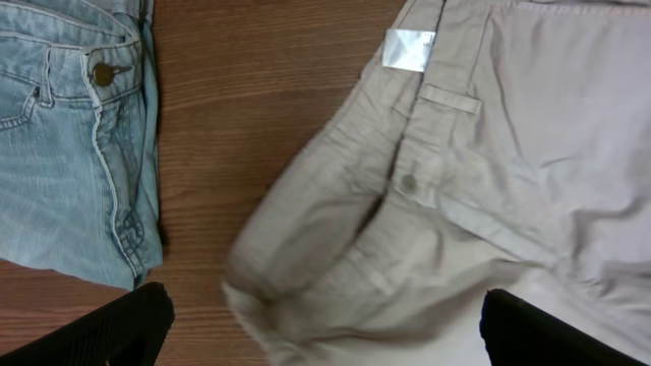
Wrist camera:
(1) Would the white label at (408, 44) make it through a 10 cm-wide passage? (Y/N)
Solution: Y
